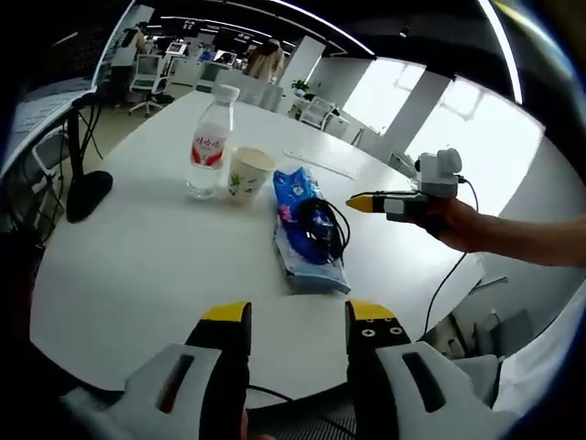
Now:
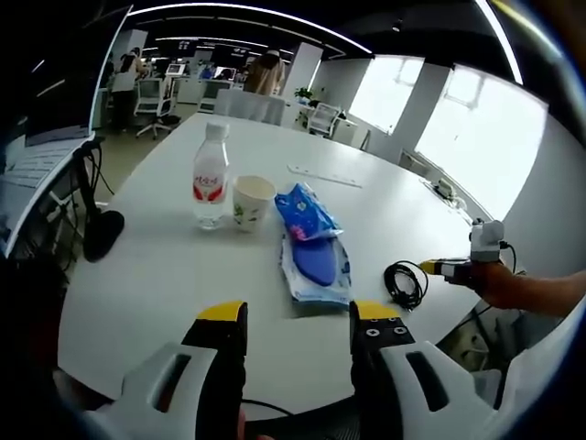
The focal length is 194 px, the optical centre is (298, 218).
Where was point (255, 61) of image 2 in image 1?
[256, 50]
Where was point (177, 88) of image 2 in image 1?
[174, 68]
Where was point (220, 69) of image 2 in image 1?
[220, 52]
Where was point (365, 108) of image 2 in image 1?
[359, 107]
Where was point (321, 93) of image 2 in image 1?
[317, 88]
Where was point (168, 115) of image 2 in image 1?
[163, 94]
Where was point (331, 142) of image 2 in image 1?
[325, 134]
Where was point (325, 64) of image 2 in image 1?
[325, 60]
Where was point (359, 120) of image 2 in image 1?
[352, 118]
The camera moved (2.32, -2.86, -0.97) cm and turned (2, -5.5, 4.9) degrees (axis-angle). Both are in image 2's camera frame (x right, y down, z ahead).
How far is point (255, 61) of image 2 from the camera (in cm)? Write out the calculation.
Match in image 1: (256, 50)
Lens distortion: too large to triangulate
Estimated depth ~ 198.1 cm
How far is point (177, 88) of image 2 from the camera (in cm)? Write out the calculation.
Match in image 1: (174, 68)
Lens distortion: too large to triangulate
Estimated depth ~ 336.7 cm
